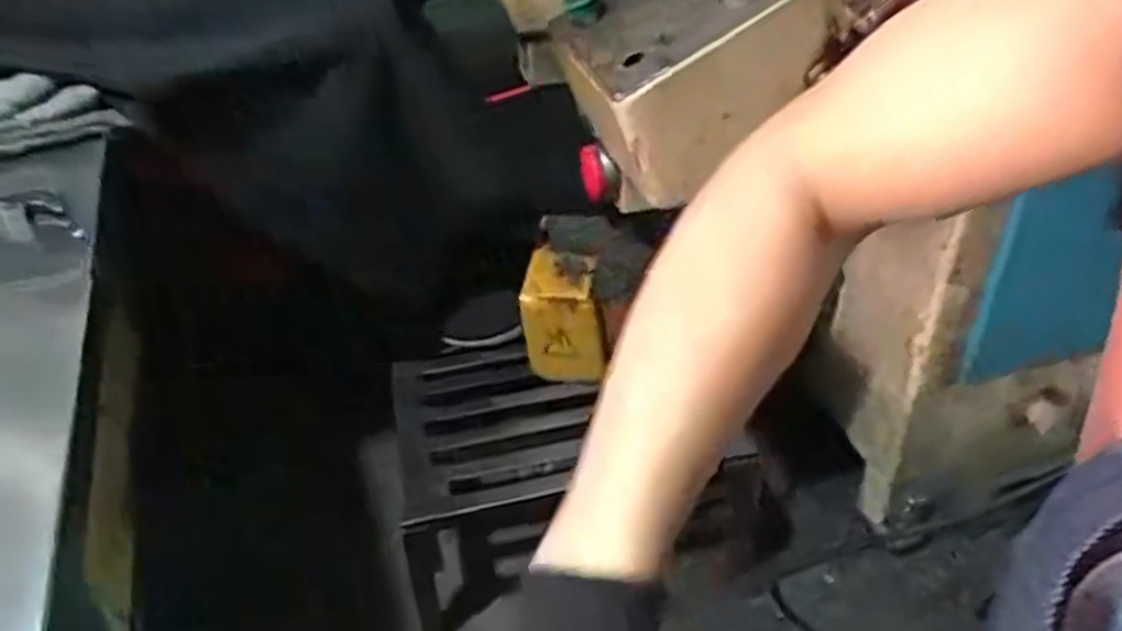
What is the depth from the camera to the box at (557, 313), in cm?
124.2
